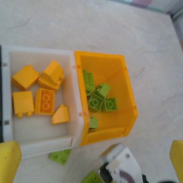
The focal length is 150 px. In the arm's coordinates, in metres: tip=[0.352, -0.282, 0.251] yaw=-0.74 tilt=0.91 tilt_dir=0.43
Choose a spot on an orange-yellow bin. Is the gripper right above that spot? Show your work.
Orange-yellow bin: pixel (105, 131)
Where the gripper would land: (44, 148)
Error right in the image ≈ 0.115 m
Error up in the image ≈ 0.032 m
Image right, in the arm's axes = (cos(yaw), sin(yaw)) = (cos(-0.74), sin(-0.74)) = (0.738, -0.674)
Image up, in the arm's axes = (-sin(yaw), cos(yaw)) = (0.674, 0.738)
Move = error right * image right + error up * image up = 0.115 * (0.738, -0.674) + 0.032 * (0.674, 0.738) = (0.106, -0.054) m
New position = tip + move = (0.352, -0.282) + (0.106, -0.054) = (0.458, -0.336) m
Distance to move = sqrt(0.106^2 + (-0.054)^2) = 0.119 m
Lined up (within 0.02 m)? 0.119 >= 0.02, so no
